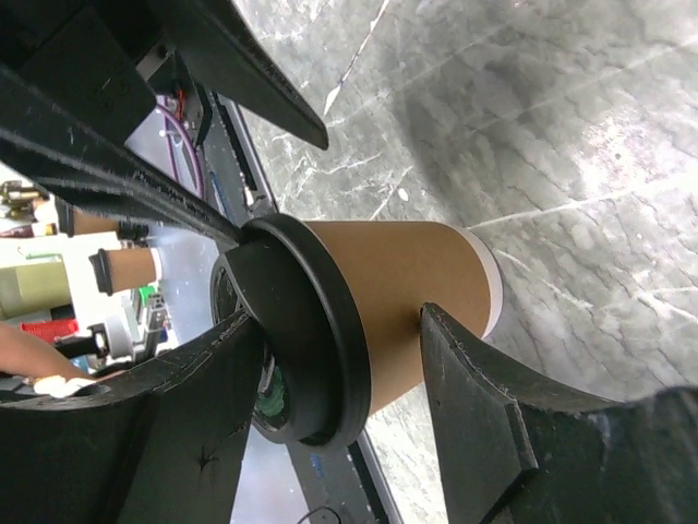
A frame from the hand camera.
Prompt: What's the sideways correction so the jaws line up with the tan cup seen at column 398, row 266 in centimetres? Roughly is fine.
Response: Right by 2 centimeters.

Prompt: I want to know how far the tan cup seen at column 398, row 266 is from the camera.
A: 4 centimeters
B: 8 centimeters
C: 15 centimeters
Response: C

